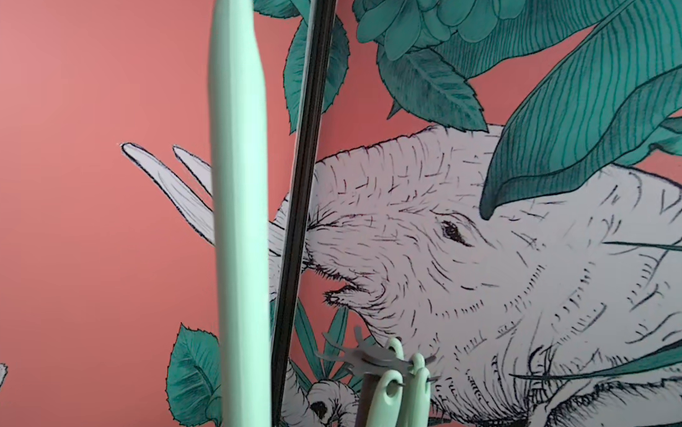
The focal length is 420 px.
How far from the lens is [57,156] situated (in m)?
0.469

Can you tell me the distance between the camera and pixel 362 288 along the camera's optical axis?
0.890 metres

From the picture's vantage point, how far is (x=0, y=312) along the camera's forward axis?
1.376 ft

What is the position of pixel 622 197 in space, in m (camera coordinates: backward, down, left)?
(-0.707, -0.016, -0.388)

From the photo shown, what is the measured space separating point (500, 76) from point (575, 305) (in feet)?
1.180

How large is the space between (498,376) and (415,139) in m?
0.417

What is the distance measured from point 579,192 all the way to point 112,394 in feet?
2.536

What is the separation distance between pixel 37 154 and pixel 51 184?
0.122ft

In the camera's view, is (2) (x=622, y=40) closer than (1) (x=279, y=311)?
Yes

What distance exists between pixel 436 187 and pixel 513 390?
0.350 m

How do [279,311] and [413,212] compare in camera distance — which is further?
[279,311]

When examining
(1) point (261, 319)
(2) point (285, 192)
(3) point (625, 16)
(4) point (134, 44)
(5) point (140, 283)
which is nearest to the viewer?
(1) point (261, 319)

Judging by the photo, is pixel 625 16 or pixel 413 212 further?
pixel 413 212

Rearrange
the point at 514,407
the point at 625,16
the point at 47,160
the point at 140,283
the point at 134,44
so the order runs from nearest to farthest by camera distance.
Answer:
the point at 47,160, the point at 134,44, the point at 140,283, the point at 625,16, the point at 514,407

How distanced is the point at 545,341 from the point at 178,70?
0.712m

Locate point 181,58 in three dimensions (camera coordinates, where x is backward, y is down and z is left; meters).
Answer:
(-0.635, -0.229, 0.253)

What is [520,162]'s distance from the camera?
2.503 ft

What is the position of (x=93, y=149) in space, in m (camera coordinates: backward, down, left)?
(-0.513, -0.082, 0.333)

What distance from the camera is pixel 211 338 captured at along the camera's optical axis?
0.765 m

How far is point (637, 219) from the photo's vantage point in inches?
27.52

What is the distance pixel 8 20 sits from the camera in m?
0.407

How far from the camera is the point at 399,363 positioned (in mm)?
348

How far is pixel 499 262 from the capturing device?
776 millimetres
